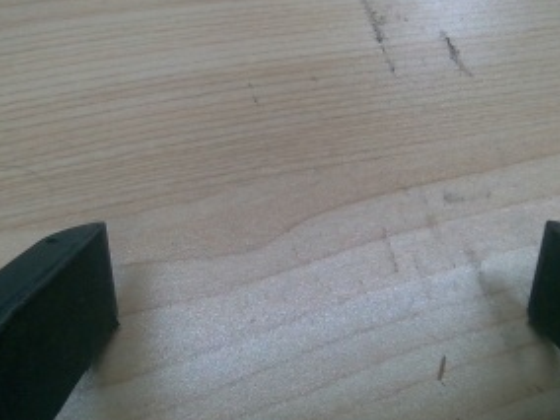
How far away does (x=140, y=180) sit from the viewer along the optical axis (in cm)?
11.4

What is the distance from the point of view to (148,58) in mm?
133

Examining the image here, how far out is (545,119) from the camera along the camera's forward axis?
0.123 meters

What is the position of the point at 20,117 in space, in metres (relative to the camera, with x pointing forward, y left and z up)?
(0.123, 0.076, 0.027)

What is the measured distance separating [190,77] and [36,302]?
3.43 inches

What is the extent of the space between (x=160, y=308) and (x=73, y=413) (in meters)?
0.027

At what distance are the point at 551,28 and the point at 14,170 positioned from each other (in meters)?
0.169

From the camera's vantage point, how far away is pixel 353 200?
4.38 inches

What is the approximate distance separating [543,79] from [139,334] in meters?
0.134

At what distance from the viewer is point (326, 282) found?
0.101 m

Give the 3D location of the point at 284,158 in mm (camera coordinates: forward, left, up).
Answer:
(117, -1, 14)

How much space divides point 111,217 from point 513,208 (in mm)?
103

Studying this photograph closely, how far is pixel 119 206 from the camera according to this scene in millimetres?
110

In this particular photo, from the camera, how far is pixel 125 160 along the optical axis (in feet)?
0.382

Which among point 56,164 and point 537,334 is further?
point 56,164

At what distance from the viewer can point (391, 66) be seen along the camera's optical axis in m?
0.132

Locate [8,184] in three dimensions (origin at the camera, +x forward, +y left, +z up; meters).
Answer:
(0.113, 0.073, 0.007)

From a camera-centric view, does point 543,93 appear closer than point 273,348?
No

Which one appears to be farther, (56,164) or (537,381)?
(56,164)

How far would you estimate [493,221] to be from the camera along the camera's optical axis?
0.108 m

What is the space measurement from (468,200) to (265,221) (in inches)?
2.09
